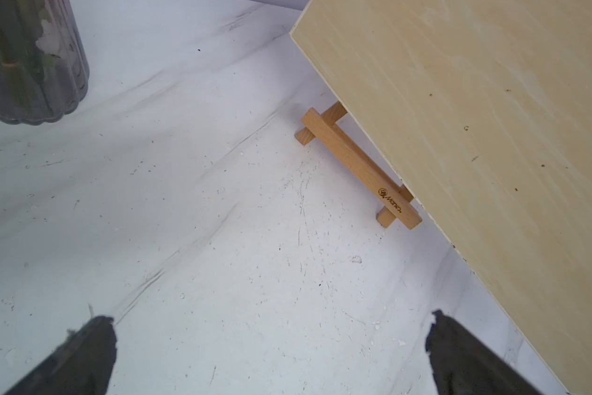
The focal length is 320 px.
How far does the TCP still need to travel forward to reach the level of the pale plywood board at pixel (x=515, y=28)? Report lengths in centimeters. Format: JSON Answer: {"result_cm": 16}
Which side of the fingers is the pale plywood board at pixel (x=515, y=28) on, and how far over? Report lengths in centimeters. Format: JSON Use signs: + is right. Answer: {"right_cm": 16}
